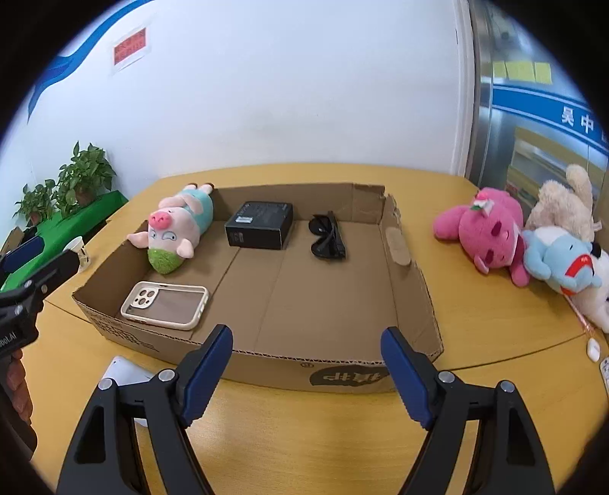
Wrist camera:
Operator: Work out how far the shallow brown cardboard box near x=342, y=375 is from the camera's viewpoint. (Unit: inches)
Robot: 6.7 in
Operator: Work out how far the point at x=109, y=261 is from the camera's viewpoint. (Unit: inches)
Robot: 10.8 in
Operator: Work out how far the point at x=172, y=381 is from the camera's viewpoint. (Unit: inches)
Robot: 2.6 in
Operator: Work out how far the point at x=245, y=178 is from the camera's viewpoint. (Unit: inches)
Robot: 29.4 in
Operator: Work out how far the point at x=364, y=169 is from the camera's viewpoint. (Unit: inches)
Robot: 30.4 in
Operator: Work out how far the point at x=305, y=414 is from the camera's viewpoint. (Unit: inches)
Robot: 7.8 in
